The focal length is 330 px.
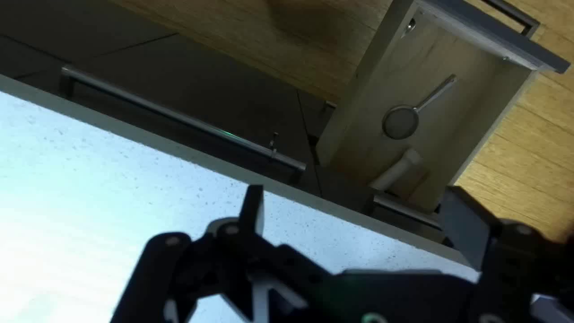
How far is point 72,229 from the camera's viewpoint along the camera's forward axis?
414 millimetres

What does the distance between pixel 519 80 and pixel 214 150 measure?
600mm

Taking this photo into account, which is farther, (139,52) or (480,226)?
(139,52)

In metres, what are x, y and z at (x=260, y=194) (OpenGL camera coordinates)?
(-0.013, -0.014, -0.150)

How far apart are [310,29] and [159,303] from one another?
1.319 m

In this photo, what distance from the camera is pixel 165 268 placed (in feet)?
0.319

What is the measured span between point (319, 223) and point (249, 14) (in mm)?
1062

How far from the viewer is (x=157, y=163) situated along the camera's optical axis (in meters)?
0.378

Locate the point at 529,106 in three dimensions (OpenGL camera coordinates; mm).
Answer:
(1311, 308, -1795)

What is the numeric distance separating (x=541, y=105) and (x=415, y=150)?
1.518 meters

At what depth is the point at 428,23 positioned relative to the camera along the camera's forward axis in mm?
636

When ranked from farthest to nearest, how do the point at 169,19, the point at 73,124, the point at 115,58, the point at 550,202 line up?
1. the point at 550,202
2. the point at 169,19
3. the point at 115,58
4. the point at 73,124

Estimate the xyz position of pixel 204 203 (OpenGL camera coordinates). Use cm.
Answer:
(-10.3, -5.0, -40.0)

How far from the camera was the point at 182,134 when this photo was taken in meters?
0.438

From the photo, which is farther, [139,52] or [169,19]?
[169,19]

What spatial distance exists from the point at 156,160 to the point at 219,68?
1.712 ft

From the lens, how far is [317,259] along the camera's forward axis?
1.435 feet

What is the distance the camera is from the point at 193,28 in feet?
4.123

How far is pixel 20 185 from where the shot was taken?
379 mm

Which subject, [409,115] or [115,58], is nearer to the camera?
[115,58]

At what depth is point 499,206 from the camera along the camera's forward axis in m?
2.157

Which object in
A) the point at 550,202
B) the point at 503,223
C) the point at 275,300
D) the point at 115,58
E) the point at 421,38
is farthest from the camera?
the point at 550,202

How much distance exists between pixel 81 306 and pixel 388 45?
651mm
